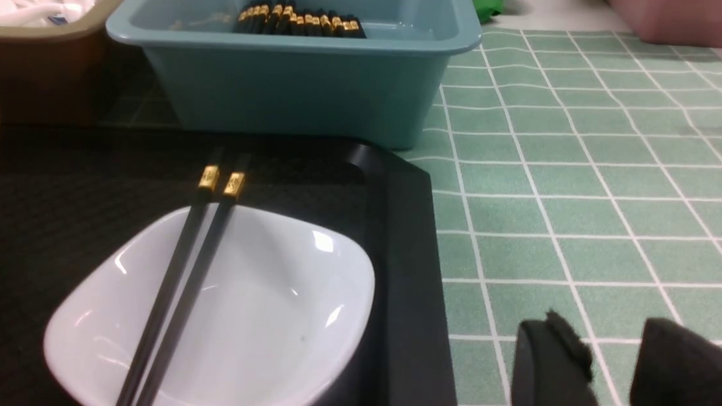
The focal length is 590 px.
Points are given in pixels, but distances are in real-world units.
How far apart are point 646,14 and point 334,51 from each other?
387 millimetres

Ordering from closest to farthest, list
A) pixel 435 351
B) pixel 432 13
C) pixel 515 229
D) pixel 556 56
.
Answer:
1. pixel 435 351
2. pixel 515 229
3. pixel 432 13
4. pixel 556 56

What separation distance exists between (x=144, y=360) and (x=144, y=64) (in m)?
0.34

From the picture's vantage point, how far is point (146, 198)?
0.37 metres

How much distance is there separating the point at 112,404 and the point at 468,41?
264 mm

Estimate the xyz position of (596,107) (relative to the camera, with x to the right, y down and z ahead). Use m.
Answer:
(0.193, -0.079, 0.478)

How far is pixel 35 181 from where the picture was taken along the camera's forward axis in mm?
378

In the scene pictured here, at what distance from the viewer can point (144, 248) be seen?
0.29 metres

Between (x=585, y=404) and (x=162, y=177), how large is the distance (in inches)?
13.57

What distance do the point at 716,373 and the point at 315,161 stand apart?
33.0cm

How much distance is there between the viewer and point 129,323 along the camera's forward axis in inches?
10.30

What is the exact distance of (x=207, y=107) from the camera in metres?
0.40

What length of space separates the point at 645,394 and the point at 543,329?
0.82 inches

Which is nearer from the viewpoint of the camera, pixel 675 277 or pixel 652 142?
pixel 675 277

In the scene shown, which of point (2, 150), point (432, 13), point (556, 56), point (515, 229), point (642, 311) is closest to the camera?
point (642, 311)

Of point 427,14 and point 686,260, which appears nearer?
point 686,260

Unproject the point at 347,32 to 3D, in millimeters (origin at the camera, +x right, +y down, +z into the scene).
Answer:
(-13, -162, 562)

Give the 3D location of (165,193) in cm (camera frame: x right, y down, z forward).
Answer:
(-12.1, -0.6, 37.0)

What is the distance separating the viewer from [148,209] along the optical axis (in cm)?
35.8

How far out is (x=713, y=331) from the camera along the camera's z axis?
11.46 inches

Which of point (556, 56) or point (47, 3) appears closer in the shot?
point (47, 3)

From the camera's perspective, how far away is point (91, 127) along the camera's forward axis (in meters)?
0.42

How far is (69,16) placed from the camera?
43.8 cm
